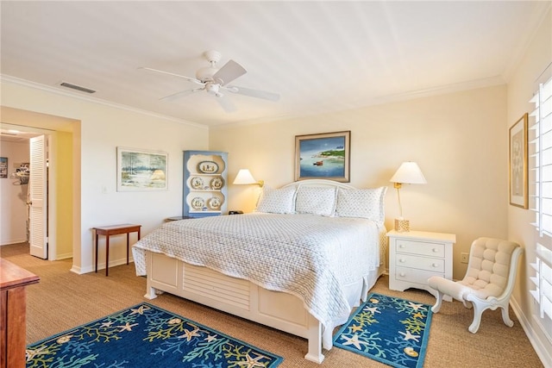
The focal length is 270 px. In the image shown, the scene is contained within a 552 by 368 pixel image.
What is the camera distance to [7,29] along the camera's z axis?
2.21 m

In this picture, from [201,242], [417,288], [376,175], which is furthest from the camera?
[376,175]

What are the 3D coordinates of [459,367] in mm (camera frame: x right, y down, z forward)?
(1249, 1251, 1867)

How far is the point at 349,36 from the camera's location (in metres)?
2.31

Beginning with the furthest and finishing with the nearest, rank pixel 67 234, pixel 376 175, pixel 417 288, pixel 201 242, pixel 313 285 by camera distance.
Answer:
pixel 67 234
pixel 376 175
pixel 417 288
pixel 201 242
pixel 313 285

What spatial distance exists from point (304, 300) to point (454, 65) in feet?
9.19

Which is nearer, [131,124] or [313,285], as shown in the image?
[313,285]

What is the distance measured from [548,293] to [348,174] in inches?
103

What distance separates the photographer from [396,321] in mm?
2516

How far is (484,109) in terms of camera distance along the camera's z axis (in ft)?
10.7

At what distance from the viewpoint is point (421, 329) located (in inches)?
92.9

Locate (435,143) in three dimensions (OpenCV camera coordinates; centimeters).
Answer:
(206, -52, 355)

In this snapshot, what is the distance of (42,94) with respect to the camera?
11.4 feet

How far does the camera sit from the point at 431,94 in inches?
140

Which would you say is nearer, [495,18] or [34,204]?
[495,18]

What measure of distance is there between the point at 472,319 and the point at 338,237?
1.50 metres

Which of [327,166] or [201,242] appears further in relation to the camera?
[327,166]

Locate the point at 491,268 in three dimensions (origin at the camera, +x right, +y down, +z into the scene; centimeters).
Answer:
(204, 80, 260)

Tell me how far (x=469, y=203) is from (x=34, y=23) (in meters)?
4.65

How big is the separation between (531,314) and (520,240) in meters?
0.69

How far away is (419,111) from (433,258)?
1.89m

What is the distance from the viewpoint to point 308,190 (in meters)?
4.09

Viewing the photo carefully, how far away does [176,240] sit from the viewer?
2.80 m
